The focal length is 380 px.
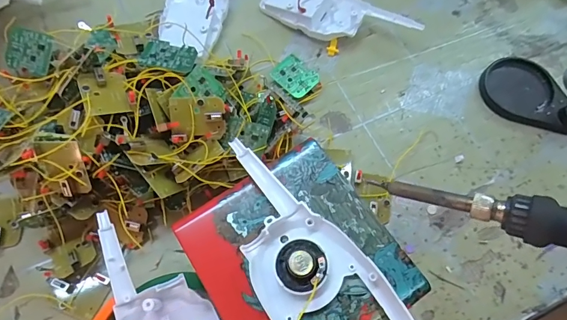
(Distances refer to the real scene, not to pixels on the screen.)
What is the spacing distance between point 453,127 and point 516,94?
7.2 cm

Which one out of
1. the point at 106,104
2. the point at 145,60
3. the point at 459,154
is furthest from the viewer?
the point at 459,154

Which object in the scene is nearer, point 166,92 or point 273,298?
point 273,298

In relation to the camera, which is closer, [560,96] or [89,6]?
[560,96]

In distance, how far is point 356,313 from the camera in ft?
0.692

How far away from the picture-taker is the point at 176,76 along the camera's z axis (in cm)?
30.6

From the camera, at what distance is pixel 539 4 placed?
0.420 metres

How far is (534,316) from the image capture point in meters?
0.293

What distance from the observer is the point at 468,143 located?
0.353m

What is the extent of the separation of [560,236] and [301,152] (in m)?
0.142

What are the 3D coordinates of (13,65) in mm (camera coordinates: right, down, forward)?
(-217, -76, 309)

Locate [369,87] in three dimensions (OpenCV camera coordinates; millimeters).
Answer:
(86, -72, 381)

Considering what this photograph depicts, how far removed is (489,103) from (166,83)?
0.963 feet

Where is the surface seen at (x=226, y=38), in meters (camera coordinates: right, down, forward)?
(-0.061, -0.128, 0.405)

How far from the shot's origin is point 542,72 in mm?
371

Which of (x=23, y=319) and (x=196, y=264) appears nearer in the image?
(x=196, y=264)

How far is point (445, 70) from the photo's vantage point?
1.263ft

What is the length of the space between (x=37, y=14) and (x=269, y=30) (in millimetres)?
252

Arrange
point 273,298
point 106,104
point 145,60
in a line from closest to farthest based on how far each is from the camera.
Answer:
point 273,298 → point 106,104 → point 145,60

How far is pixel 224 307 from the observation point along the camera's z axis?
217mm

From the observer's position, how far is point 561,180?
1.104 feet

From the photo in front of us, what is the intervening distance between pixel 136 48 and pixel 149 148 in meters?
0.092

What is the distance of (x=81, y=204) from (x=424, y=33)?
0.363 meters
